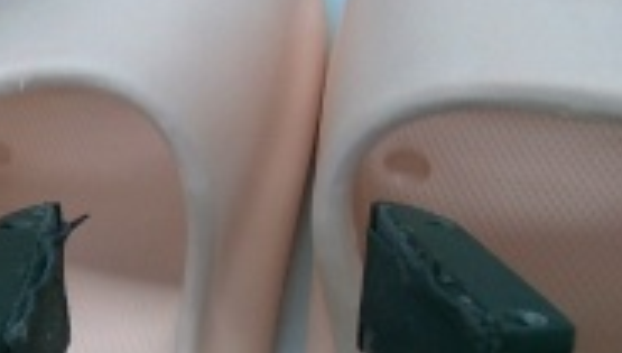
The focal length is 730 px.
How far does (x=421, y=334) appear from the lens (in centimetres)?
9.2

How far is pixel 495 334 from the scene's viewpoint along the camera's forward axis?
79 mm

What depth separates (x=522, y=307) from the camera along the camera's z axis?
8.2 centimetres

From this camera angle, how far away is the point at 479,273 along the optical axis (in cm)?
9.1

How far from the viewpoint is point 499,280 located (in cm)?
8.9
